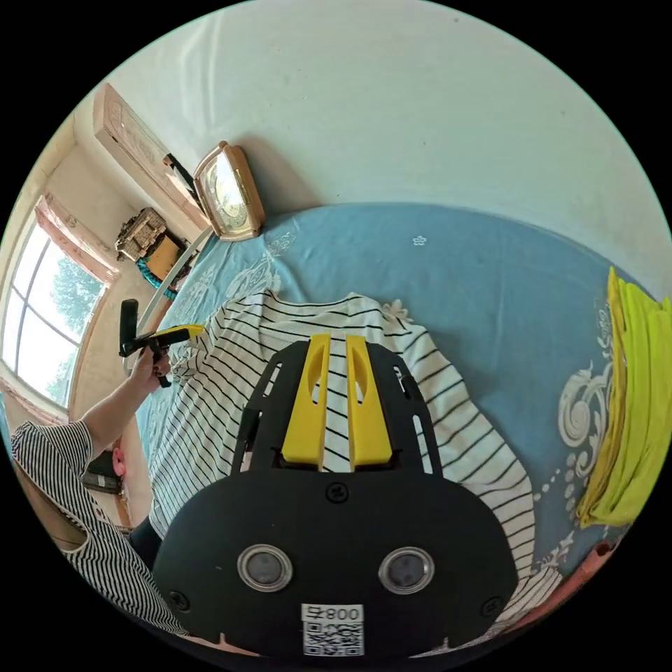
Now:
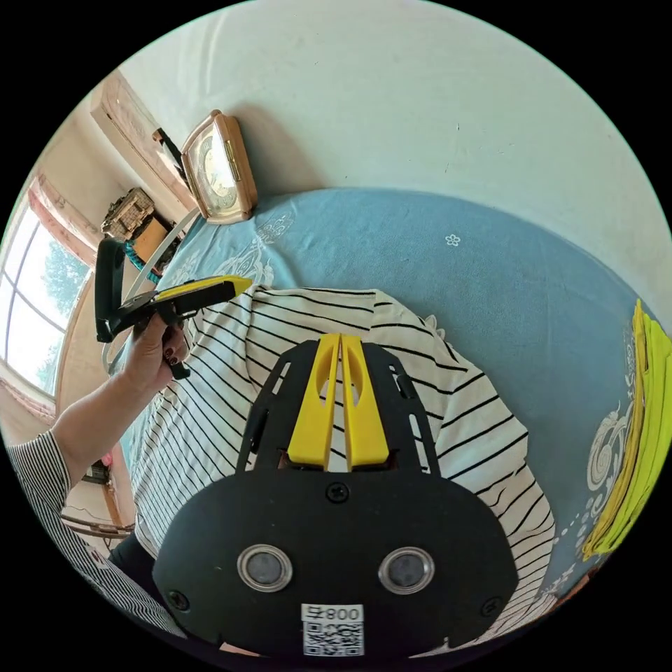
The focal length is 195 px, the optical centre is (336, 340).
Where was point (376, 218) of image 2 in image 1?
[360, 229]
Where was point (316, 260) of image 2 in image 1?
[313, 268]
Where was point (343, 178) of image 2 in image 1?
[335, 196]
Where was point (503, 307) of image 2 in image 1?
[459, 289]
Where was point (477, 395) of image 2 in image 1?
[431, 357]
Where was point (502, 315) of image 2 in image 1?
[457, 296]
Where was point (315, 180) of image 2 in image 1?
[313, 199]
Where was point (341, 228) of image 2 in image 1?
[333, 240]
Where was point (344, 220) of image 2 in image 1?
[335, 233]
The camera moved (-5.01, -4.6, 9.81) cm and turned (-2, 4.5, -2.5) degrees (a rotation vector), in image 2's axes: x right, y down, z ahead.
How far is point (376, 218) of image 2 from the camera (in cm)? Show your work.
Same point in image 1: (360, 229)
Lens distortion: too large to triangulate
Depth by eye: about 39.6 cm
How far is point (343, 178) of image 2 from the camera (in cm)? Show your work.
Same point in image 1: (335, 196)
Lens distortion: too large to triangulate
Depth by eye: about 52.1 cm
